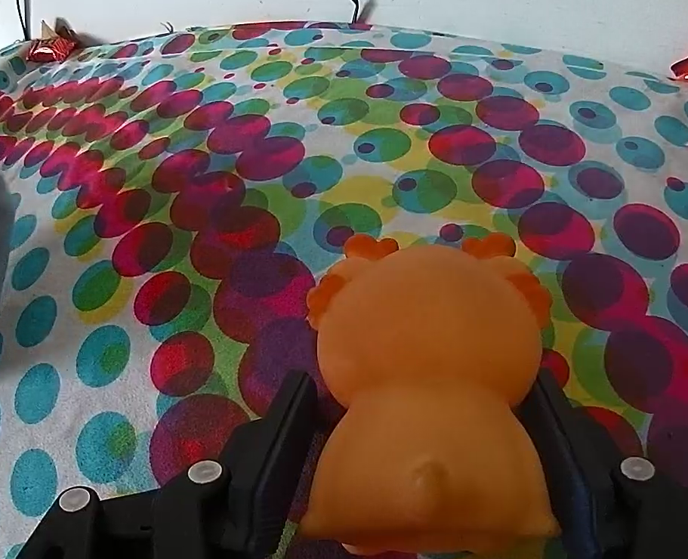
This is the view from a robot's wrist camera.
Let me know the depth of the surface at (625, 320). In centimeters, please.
I'd estimate 12.7 centimeters.

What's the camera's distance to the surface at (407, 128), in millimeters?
I'd estimate 197 millimeters.

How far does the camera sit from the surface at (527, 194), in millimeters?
That's 164 millimeters.

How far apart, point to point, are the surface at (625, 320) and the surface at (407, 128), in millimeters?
Looks like 124 millimeters.

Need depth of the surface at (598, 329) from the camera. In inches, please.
It's 5.0 inches away.

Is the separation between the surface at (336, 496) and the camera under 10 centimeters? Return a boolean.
true

